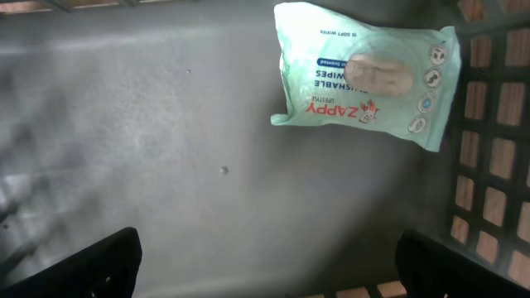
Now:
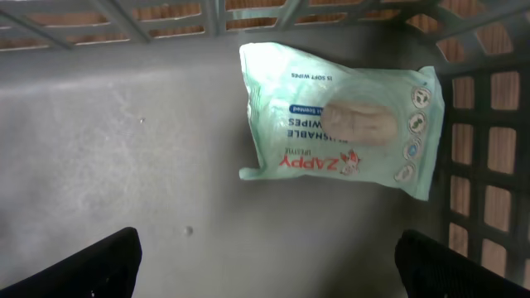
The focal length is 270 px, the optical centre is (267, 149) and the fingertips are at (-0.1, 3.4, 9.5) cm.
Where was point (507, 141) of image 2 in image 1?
[517, 95]
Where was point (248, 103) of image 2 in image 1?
[280, 57]
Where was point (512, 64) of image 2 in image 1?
[527, 22]
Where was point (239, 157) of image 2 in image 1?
[271, 105]
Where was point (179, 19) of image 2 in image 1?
out of view
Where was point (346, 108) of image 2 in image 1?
[368, 63]
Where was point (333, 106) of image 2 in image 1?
[356, 61]
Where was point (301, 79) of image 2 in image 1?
[329, 36]
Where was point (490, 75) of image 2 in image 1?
[507, 33]
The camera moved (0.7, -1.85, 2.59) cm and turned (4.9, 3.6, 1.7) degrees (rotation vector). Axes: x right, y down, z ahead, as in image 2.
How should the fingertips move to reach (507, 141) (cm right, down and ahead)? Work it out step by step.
Match in image 1: (517, 95)
Lens distortion: small
With the camera's turn undone = (517, 95) rotated by (-4.9, -3.6, -1.7) degrees = (483, 114)
Shift in y = 114 - 141 = -27 px
Pixels from centre = 114 - 149 = -35 px
Depth = (focal length * move down - pixels from centre * move ahead) / shift = (270 * (-1.85) - (-35) * 2.59) / (-27) = (-499.5 - (-90.65)) / (-27) = -408.85 / (-27) = 15.1 cm
Right of the camera: about 13.6 cm
Down from the camera: about -0.5 cm
Offset = (right, down, depth) - fingertips = (13.6, -0.5, 15.1) - (-0.1, 3.4, 9.5) = (13.7, -3.9, 5.6) cm
Is that point where the fingertips would close? no
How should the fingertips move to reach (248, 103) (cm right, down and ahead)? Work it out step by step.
Match in image 1: (280, 57)
Lens distortion: small
With the camera's turn undone = (280, 57) rotated by (-4.9, -3.6, -1.7) degrees = (261, 82)
Shift in y = 82 - 103 = -21 px
Pixels from centre = 82 - 149 = -67 px
Depth = (focal length * move down - pixels from centre * move ahead) / shift = (270 * (-1.85) - (-67) * 2.59) / (-21) = (-499.5 - (-173.53)) / (-21) = -325.97 / (-21) = 15.5 cm
Right of the camera = (x - centre x) * depth / focal length = (248 - 267) * 15.5 / 270 = -1.1 cm
Down from the camera = (y - centre y) * depth / focal length = (103 - 149) * 15.5 / 270 = -2.6 cm
Offset = (right, down, depth) - fingertips = (-1.1, -2.6, 15.5) - (-0.1, 3.4, 9.5) = (-1.0, -6.0, 6.0) cm
Is that point where the fingertips would close? no
